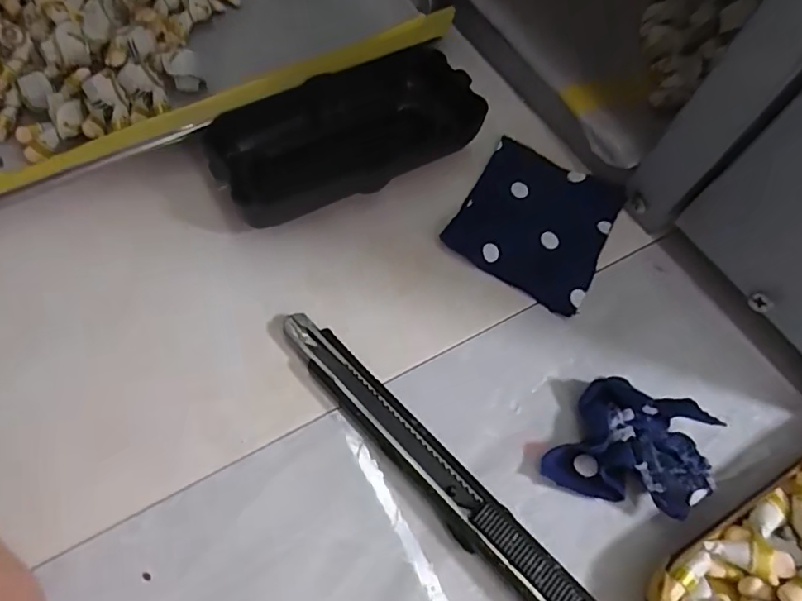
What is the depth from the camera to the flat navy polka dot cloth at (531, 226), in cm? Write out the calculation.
Opposite edges: (462, 203), (596, 271)
Physical size across the view ~ 6.3 cm
Size in pixels = sqrt((596 - 462)**2 + (271 - 203)**2) = 150 px
Focal length ~ 540 px
Distance = focal length * physical size / size in pixels = 540 * 6.3 / 150 = 22.7 cm
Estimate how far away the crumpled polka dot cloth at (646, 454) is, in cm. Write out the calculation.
Opposite edges: (553, 447), (709, 495)
Physical size across the view ~ 5.3 cm
Size in pixels = sqrt((709 - 553)**2 + (495 - 447)**2) = 163 px
Distance = focal length * physical size / size in pixels = 540 * 5.3 / 163 = 17.6 cm
